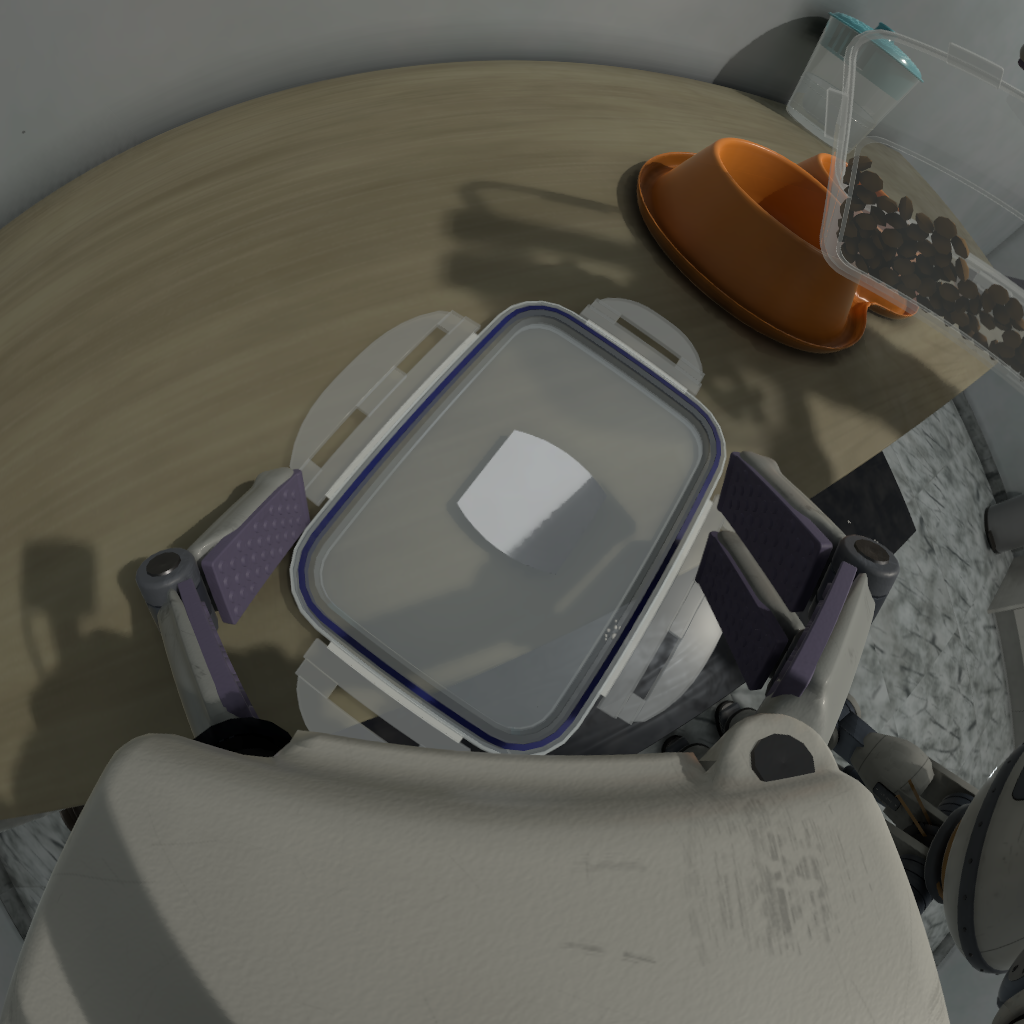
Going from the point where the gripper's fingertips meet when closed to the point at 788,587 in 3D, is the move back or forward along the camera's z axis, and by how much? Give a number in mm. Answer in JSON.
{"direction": "back", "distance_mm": 42}

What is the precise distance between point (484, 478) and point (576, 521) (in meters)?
0.03

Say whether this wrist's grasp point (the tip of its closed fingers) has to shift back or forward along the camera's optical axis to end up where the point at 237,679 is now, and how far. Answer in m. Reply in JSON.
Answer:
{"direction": "back", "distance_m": 0.064}

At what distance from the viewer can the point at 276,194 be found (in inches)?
6.76

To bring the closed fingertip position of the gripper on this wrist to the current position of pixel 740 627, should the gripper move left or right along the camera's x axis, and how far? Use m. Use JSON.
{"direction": "right", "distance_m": 0.059}

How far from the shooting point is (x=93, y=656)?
109 millimetres

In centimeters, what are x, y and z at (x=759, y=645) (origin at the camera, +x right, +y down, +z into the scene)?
(5.9, 3.2, 9.8)

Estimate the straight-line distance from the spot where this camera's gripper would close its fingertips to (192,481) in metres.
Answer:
0.11

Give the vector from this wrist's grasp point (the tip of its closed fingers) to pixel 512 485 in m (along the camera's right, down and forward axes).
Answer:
(0.001, -0.007, 0.014)

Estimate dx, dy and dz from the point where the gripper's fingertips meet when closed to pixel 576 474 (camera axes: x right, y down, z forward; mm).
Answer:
(21, -11, 18)

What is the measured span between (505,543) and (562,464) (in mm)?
32

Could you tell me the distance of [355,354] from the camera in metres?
0.15

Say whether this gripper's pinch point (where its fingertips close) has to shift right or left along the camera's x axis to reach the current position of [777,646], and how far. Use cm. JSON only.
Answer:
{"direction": "right", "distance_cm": 6.1}

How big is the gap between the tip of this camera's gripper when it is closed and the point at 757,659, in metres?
0.08

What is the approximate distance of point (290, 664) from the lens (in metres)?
0.12

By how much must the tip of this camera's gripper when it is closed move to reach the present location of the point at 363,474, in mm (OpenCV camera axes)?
(-44, -10, 4)

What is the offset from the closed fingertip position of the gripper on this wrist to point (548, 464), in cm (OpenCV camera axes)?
(1.2, -1.4, 1.8)

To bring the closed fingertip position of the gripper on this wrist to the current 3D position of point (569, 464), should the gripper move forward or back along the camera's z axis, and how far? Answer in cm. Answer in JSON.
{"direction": "forward", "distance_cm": 1.9}

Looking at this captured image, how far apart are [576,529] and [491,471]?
0.03m

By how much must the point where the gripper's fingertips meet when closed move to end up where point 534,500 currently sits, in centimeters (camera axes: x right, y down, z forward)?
(0.8, -0.2, 1.4)
